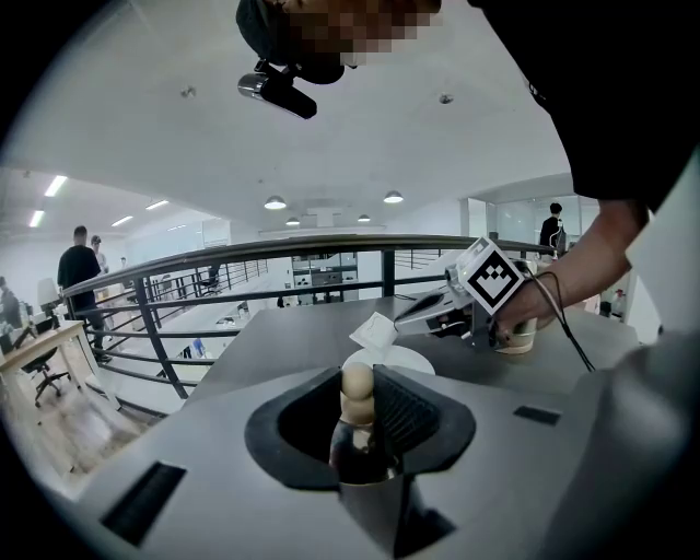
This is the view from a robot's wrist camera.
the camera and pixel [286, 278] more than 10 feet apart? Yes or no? yes
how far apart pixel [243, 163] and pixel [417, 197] 16 feet
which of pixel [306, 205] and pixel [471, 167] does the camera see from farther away pixel [306, 205]
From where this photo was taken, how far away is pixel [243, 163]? 10 feet
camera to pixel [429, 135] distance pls 9 feet
